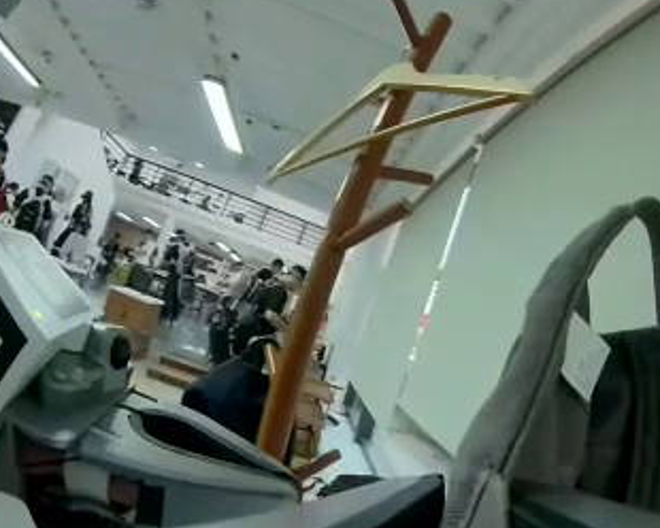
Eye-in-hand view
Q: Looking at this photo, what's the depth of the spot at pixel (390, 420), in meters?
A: About 1.612 meters
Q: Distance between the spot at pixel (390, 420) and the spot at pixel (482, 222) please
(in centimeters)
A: About 114.9 centimeters
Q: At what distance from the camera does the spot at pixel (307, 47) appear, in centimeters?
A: About 212.6 centimeters
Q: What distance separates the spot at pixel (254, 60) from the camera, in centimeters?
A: About 244.0 centimeters
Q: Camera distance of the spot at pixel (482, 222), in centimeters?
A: About 134.7 centimeters
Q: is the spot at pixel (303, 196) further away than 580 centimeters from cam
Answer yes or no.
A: No
